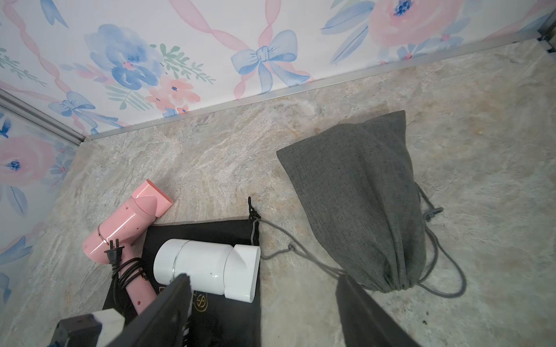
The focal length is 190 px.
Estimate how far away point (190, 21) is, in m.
0.359
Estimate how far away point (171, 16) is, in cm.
35.6
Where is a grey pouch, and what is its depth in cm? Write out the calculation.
Location: (360, 195)
Opposite edges: (312, 230), (420, 189)
Apparent size = √((420 - 312)² + (230 - 189)²) = 116 px
Real size ≈ 15.3 cm
Distance = focal length · real size / apparent size = 190 · 15.3 / 116 = 25.1 cm
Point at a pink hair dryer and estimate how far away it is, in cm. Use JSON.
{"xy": [126, 232], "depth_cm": 36.5}
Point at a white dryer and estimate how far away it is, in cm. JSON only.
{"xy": [205, 267], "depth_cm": 30.4}
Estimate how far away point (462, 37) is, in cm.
36.1
